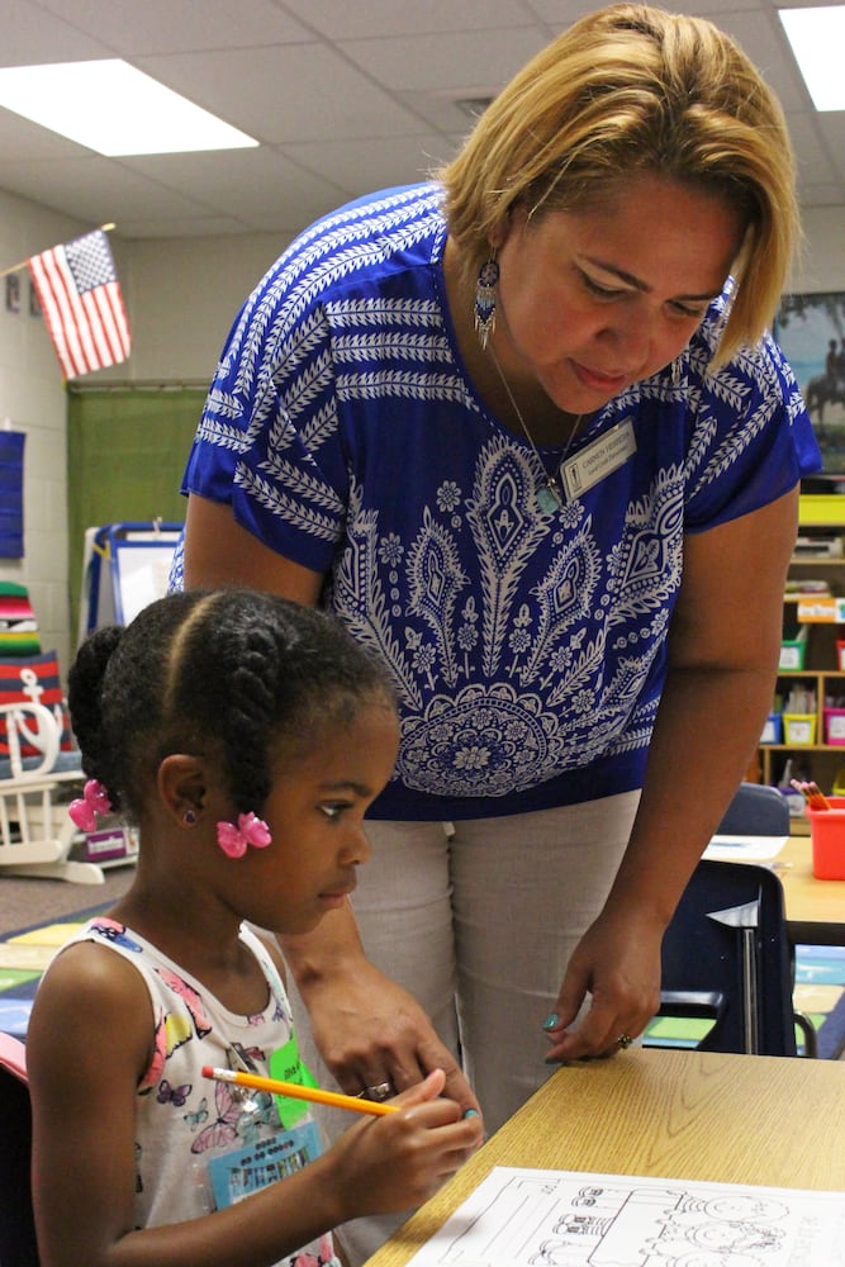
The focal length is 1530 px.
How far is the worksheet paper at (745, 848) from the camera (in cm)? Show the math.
Edge pixels: (705, 849), (782, 852)
Real size: about 13.3 cm
Size in pixels = sqrt((782 - 705)^2 + (852 - 849)^2) = 77 px
Distance = focal length * real size / size in pixels = 1530 * 13.3 / 77 = 264.3 cm
